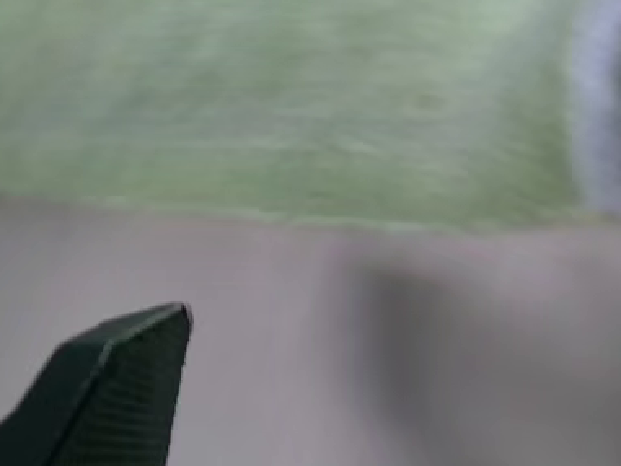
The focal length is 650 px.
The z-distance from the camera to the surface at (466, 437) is 11.5 centimetres.
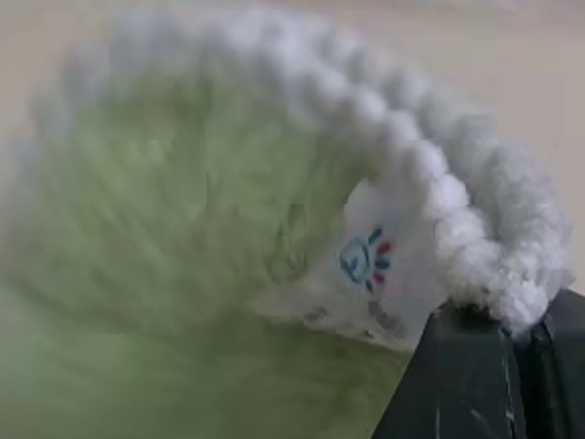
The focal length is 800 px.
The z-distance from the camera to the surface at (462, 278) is 8.5 centimetres.
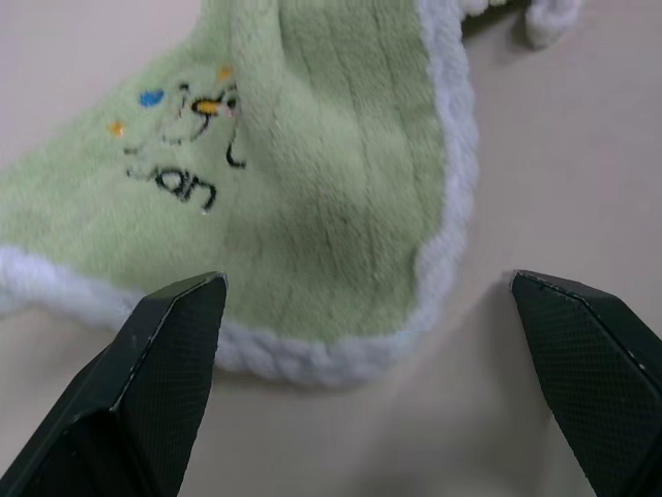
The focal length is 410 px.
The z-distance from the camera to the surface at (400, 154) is 10.0 centimetres.
